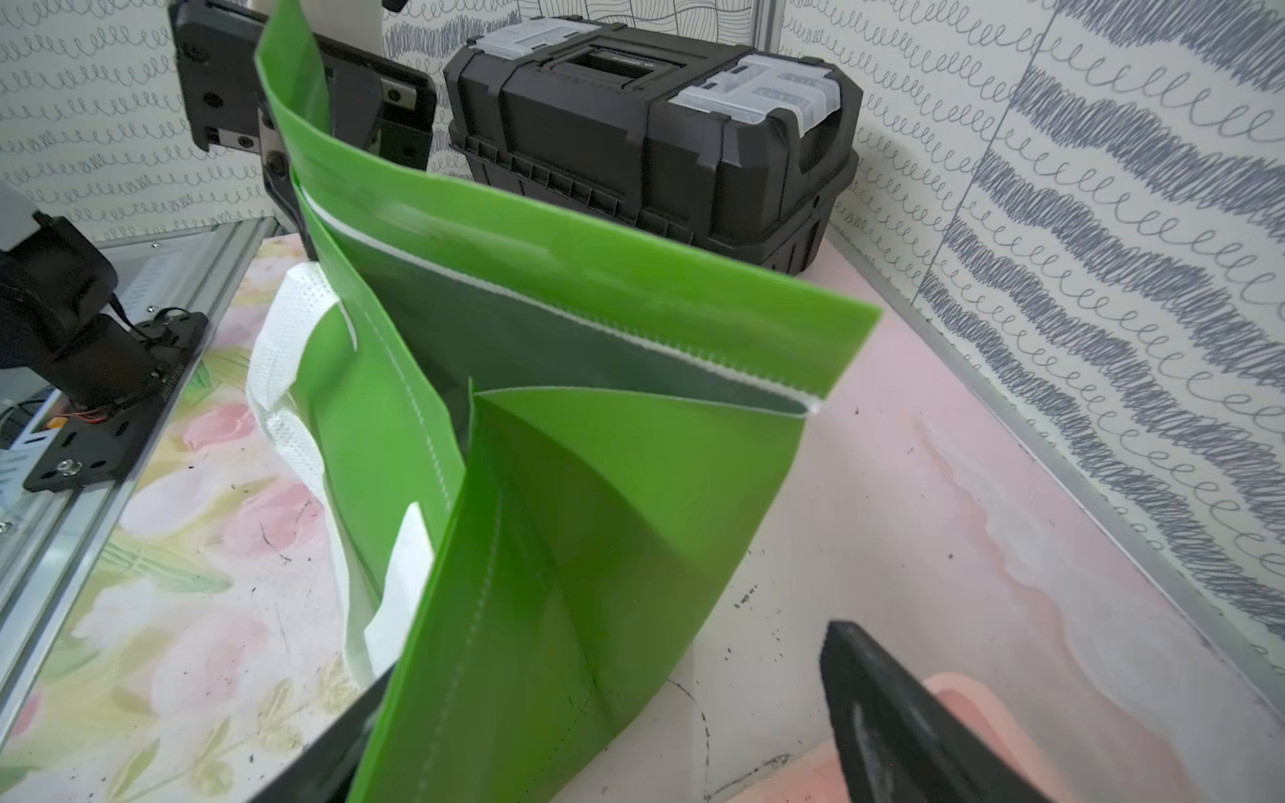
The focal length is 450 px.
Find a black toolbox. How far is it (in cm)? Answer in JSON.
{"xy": [671, 135], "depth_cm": 34.1}
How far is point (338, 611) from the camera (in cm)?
30.2
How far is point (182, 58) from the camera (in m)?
0.187
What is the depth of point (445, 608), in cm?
6.6
